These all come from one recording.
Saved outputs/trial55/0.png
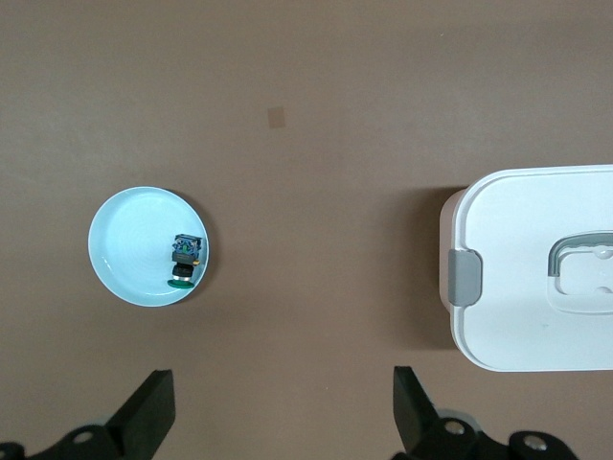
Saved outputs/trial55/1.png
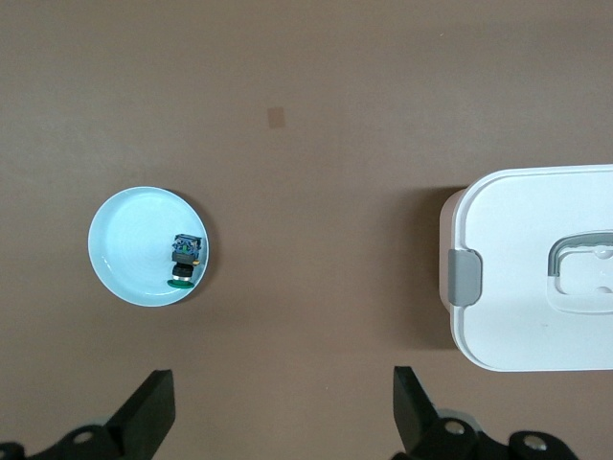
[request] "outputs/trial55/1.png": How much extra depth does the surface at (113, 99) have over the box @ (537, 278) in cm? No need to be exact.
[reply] 13
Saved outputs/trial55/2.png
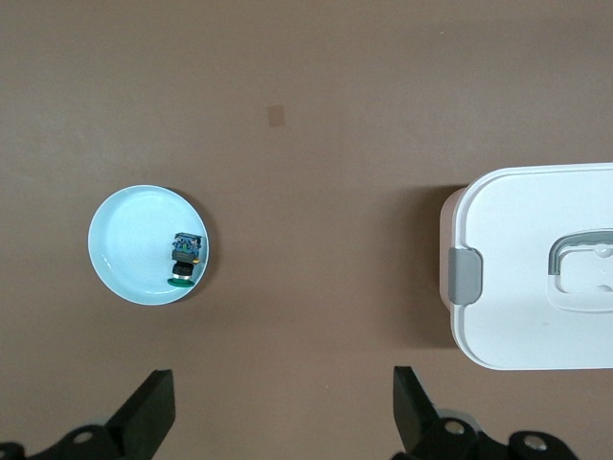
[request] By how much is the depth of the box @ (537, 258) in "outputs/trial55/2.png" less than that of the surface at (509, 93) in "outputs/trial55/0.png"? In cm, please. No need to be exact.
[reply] 12
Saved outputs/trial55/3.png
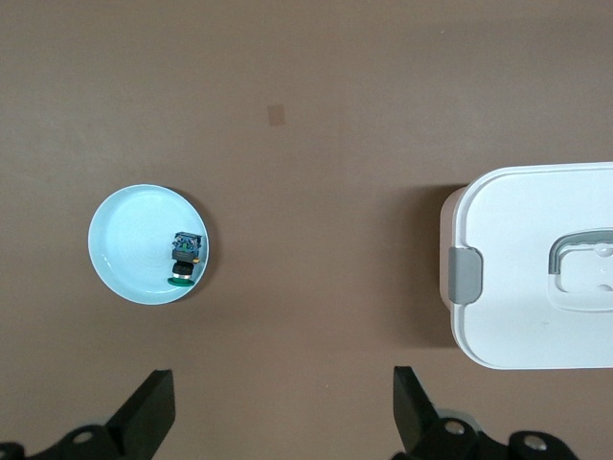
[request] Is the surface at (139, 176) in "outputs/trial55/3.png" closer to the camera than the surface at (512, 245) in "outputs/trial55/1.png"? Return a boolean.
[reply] false
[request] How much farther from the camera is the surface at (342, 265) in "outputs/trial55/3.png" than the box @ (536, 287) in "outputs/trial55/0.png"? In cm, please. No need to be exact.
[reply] 16
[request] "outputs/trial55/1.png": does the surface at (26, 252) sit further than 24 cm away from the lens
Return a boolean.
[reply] true
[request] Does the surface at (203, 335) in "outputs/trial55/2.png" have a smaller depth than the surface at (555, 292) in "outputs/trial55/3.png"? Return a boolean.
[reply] false
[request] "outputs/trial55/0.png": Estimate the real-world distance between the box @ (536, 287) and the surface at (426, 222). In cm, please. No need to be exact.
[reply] 18
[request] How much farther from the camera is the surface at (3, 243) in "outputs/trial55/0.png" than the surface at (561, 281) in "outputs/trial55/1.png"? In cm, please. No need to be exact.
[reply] 17
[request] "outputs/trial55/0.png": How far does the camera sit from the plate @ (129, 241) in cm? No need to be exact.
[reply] 58
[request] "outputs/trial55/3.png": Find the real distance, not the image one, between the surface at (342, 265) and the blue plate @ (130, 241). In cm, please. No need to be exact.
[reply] 33
